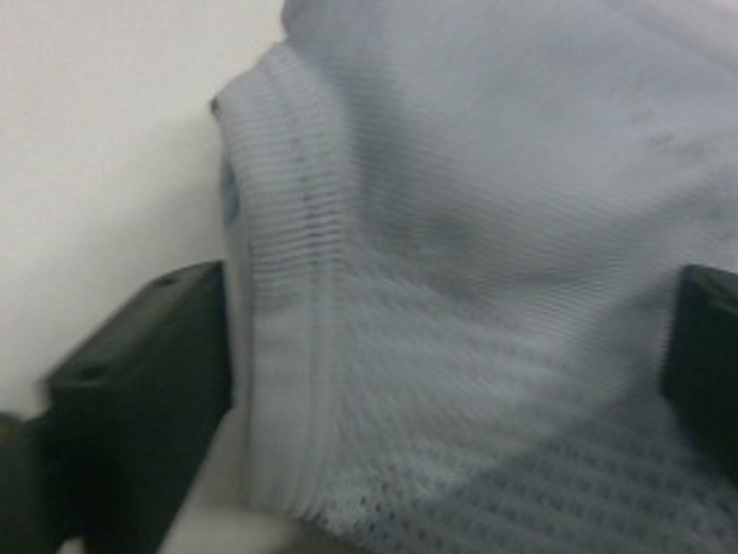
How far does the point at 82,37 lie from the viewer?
6.43 inches

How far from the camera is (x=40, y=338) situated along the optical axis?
0.411ft

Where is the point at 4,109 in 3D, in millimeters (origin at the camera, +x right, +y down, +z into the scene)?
(-88, -40, 149)

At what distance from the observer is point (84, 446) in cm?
6.8

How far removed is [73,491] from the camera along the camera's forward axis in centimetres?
6.8

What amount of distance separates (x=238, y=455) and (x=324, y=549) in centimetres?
2.1

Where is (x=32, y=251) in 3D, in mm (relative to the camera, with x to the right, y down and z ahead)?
(-73, -5, 134)

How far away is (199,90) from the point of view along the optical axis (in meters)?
0.161

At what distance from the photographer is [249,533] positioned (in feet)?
0.358

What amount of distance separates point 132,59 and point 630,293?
0.137 metres

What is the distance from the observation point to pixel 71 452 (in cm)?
6.8

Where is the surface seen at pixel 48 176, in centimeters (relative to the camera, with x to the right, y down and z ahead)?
(-7.4, -2.3, 14.3)

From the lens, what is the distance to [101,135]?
150mm

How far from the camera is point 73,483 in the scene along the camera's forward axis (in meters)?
0.068

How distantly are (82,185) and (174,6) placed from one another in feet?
0.209
